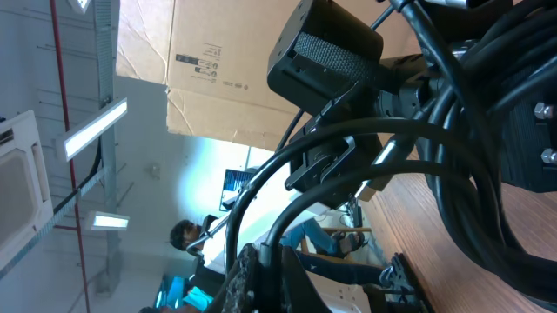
is point column 67, row 169 closer than 1.7 m to the camera
1) Yes
2) No
=> 2
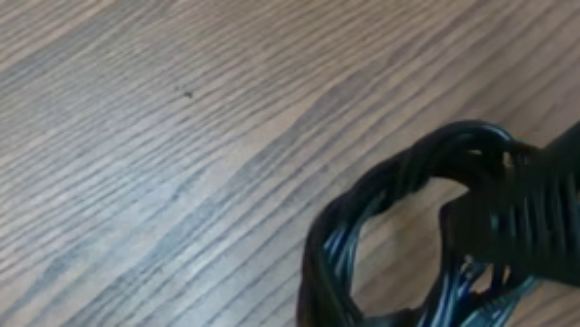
is point column 379, row 227 closer than 0.17 m to the camera
1) Yes
2) No
=> 2
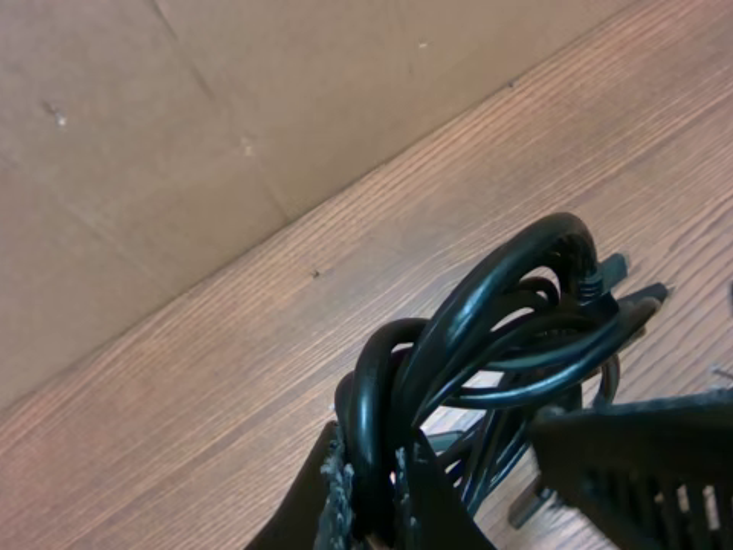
is point column 420, row 298 closer than 0.2 m to the camera
1) No
2) Yes
=> 1
